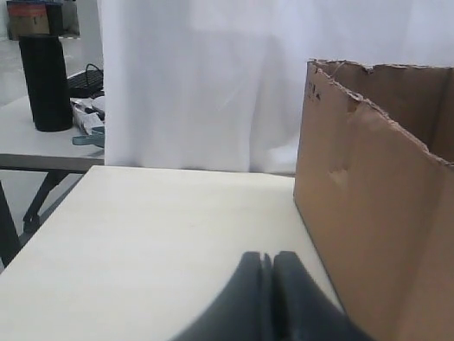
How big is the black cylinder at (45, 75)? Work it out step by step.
Actual size ~ 18.1 cm
Endpoints: (38, 34), (55, 131)
Apparent size = sqrt((55 - 38)**2 + (131 - 34)**2) = 98 px
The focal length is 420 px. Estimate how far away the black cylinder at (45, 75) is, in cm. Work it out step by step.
Depth = focal length * actual size / apparent size = 420 * 18.1 / 98 = 77.6 cm
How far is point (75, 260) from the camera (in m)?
0.472
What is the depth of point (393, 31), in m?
0.602
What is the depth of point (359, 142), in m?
0.381
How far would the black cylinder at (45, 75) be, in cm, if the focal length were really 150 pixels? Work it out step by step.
Depth = focal length * actual size / apparent size = 150 * 18.1 / 98 = 27.7 cm
